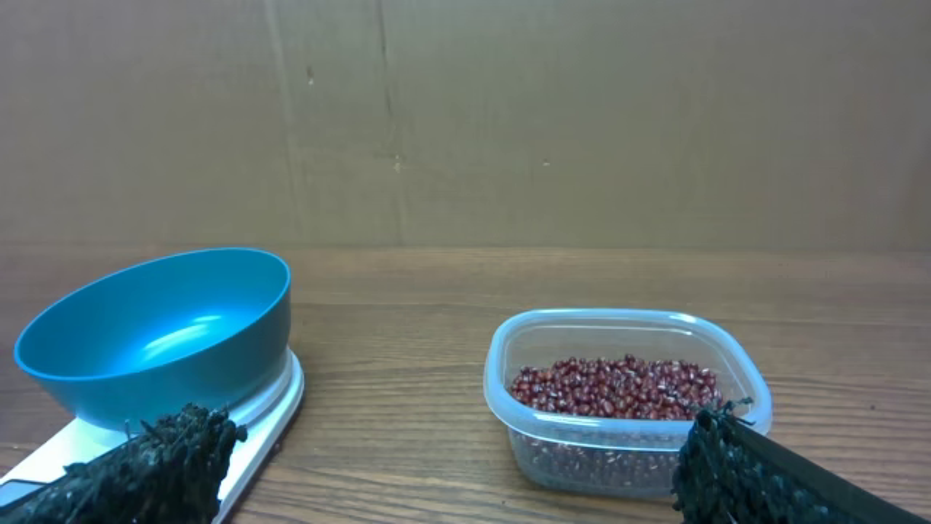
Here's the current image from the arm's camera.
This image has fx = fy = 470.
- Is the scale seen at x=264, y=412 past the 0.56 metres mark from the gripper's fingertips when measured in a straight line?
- No
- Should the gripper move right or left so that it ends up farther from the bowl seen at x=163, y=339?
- Right
